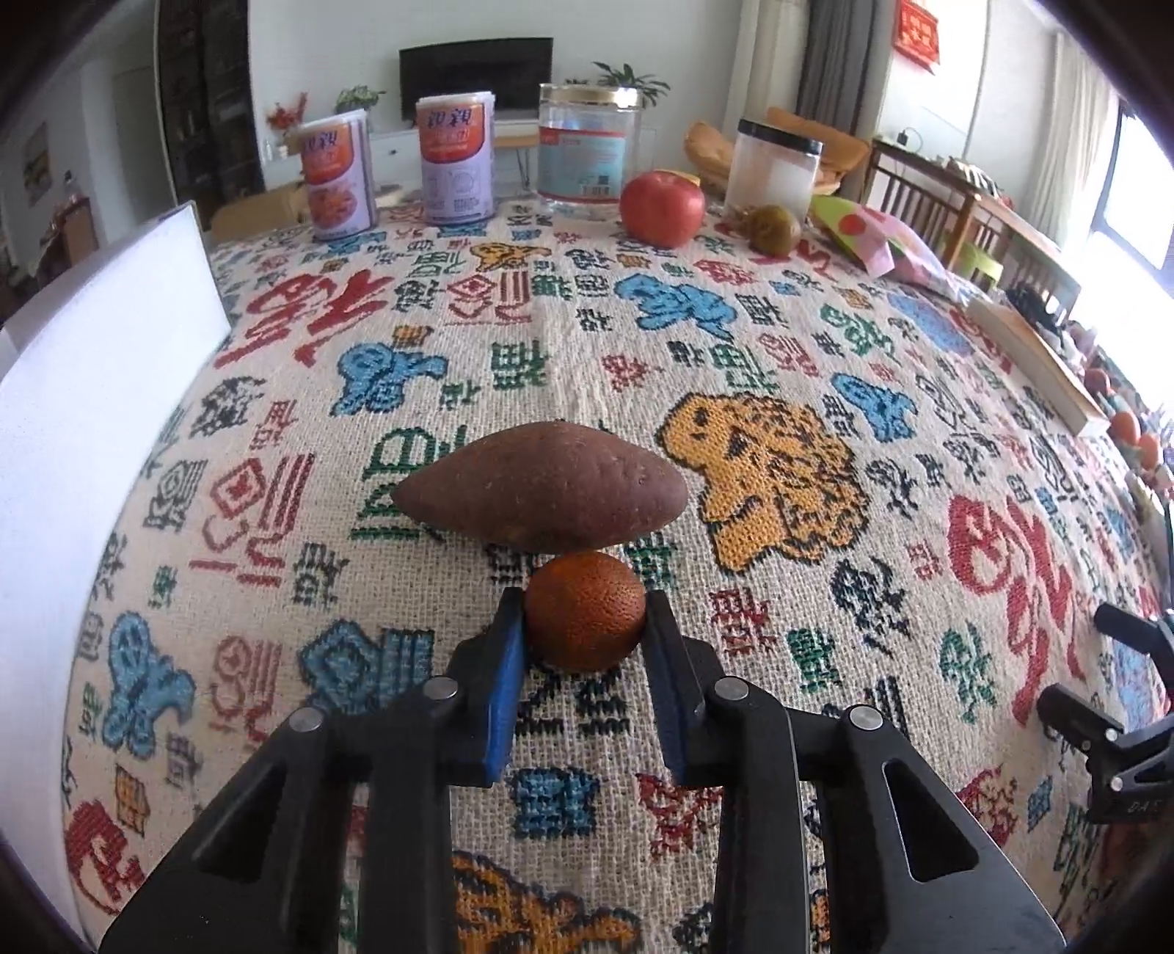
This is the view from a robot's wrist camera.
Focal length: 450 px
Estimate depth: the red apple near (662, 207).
28.4 centimeters
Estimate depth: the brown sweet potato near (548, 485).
11.9 centimeters
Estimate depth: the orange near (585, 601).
10.5 centimeters
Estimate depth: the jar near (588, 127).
28.7 centimeters
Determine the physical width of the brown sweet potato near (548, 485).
3.7 centimeters
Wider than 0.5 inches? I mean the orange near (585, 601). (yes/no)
yes
